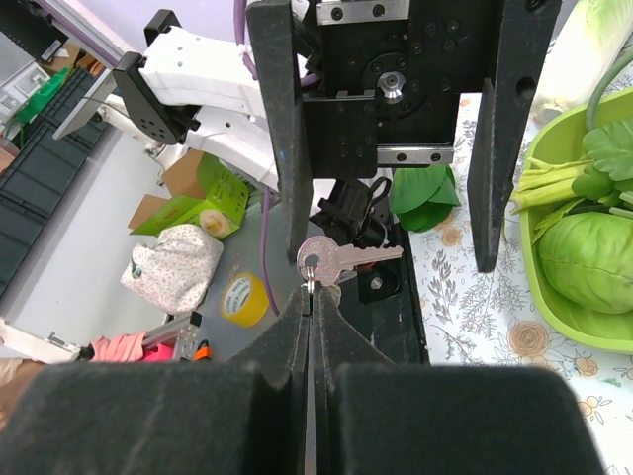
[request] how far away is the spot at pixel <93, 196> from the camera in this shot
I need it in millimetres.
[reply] 2347 millimetres
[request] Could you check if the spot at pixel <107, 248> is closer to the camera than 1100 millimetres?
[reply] No
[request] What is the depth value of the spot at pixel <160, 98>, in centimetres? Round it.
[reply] 41 centimetres
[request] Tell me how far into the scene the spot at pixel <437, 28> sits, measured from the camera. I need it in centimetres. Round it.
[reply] 18 centimetres
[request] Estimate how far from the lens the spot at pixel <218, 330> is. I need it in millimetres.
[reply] 799 millimetres
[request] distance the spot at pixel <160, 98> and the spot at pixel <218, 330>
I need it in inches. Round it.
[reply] 20 inches
